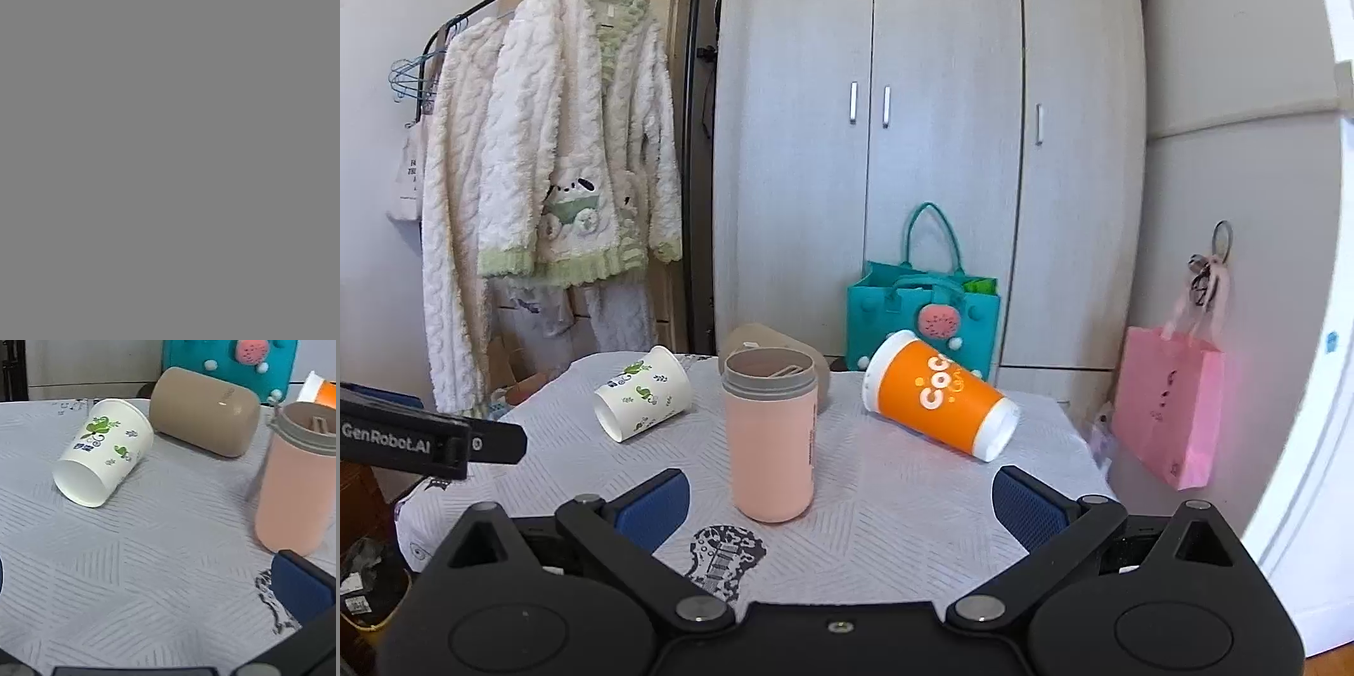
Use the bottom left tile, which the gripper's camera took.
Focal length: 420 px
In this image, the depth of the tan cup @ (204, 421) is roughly 42.4 cm.
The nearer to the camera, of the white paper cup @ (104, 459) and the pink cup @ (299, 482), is the pink cup.
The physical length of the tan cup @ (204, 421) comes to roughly 11.7 cm.
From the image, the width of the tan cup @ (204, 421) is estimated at 7.5 cm.
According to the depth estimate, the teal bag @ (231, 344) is 87.7 cm from the camera.
